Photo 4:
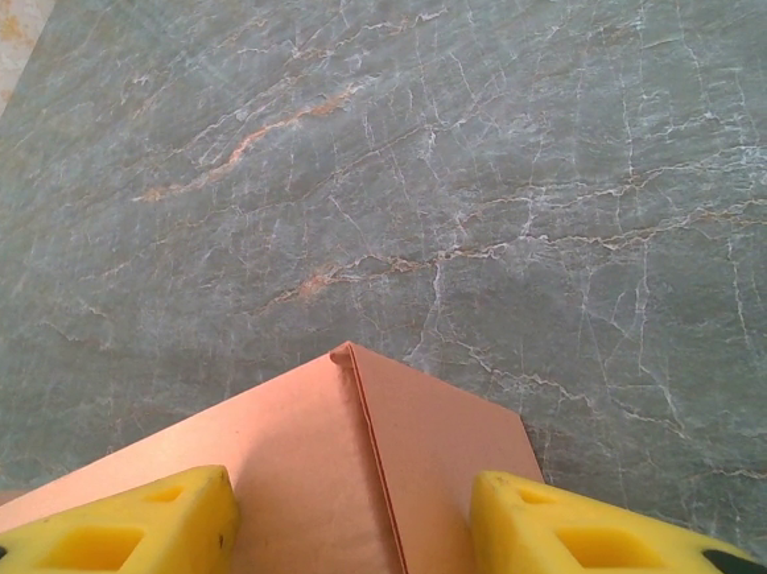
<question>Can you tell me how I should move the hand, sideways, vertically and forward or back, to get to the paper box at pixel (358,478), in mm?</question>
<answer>right 1; up 10; back 6</answer>
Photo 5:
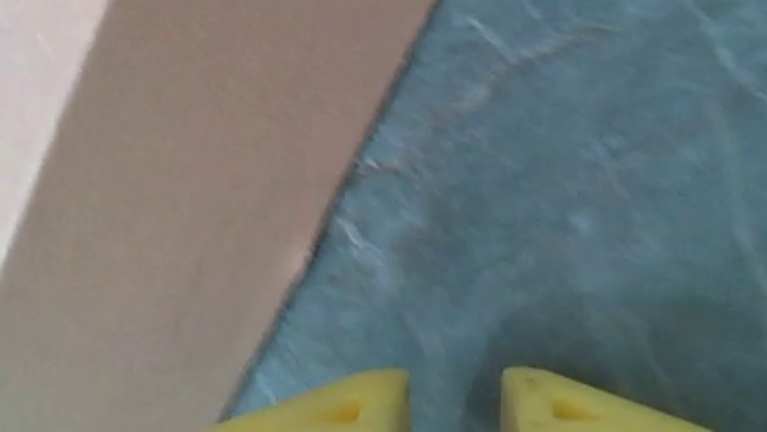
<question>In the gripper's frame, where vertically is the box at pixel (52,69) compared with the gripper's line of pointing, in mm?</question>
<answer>up 41</answer>
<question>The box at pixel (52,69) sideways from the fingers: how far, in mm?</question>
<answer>left 39</answer>
